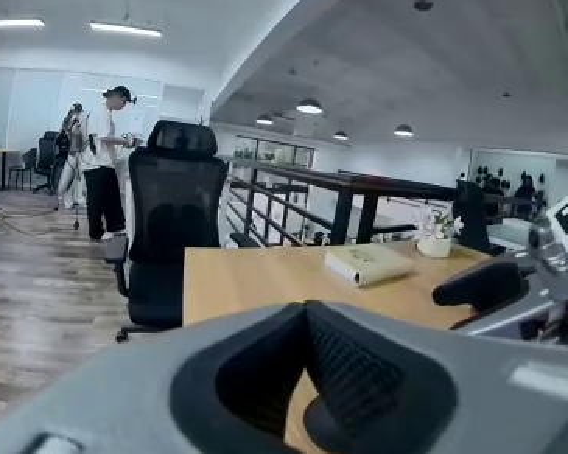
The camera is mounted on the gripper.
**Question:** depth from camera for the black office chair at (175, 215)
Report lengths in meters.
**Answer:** around 1.21 meters

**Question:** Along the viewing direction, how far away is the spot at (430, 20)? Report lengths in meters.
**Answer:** around 2.28 meters

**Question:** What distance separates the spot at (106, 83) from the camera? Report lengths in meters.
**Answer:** around 3.48 meters

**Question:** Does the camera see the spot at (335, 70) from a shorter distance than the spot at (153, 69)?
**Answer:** no

